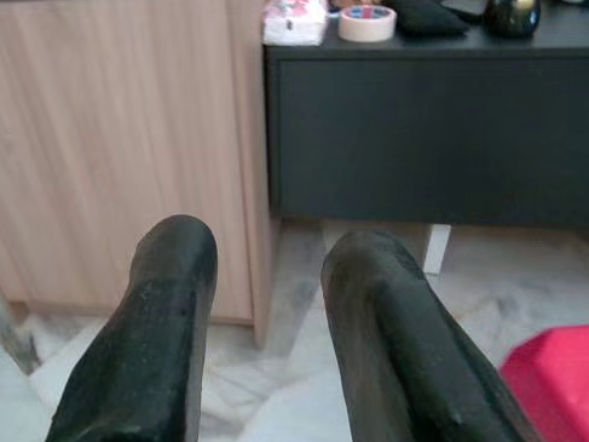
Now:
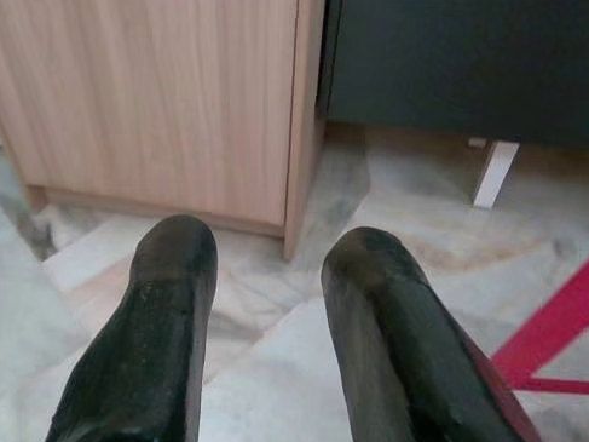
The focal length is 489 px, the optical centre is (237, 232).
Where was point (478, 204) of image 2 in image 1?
[426, 271]
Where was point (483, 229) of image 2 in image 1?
hidden
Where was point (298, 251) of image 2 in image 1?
[268, 337]
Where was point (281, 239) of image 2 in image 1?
[251, 326]
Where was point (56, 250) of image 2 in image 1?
[41, 362]
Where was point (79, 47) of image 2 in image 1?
[50, 187]
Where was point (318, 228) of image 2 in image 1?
[284, 312]
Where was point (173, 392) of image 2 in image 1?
on the gripper
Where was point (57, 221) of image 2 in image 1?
[39, 330]
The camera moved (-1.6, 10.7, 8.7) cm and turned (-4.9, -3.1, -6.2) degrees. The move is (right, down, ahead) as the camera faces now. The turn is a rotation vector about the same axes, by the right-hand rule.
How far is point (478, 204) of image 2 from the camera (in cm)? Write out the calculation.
In image 1: (426, 271)
Lens distortion: small
With the camera's turn undone = (426, 271) rotated by (4.9, 3.1, 6.2) degrees = (453, 252)
Parallax in y = 252 − 204 = 48 px
Pixels from centre = 252 − 232 = 20 px
Depth = (focal length × move down − pixels from centre × move ahead) ÷ parallax = (489 × 10.7 − 20 × 8.7) ÷ 48 = (5232.3 − 174) ÷ 48 = 5058.3 ÷ 48 = 105.4 cm
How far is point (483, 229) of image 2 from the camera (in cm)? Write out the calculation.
In image 1: hidden, so can't triangulate
Depth by eye ≈ 100.8 cm
